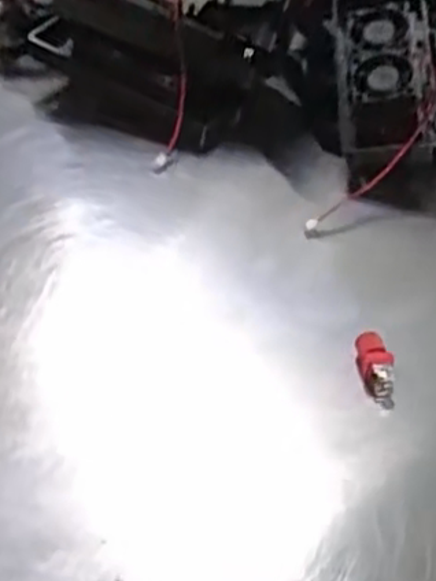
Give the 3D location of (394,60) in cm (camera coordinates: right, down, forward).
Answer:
(11.3, -14.3, 56.8)

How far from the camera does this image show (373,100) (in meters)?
0.58

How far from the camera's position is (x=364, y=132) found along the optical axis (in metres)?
0.57

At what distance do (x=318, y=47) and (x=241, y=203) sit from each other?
0.508 ft

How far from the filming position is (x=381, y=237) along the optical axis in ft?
1.71

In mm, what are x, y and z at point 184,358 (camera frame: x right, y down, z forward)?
(-22, 47, 585)

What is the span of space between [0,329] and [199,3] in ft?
0.99

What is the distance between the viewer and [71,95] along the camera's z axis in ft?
2.16

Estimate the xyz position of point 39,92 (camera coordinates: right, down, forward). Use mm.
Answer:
(-125, -137, 675)

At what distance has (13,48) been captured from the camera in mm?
665

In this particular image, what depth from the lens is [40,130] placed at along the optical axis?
604mm

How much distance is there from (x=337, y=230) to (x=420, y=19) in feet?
0.61

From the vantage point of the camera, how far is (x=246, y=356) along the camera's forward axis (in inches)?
22.12

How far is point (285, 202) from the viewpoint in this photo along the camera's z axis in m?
0.55

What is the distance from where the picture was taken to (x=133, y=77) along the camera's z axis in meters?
0.63
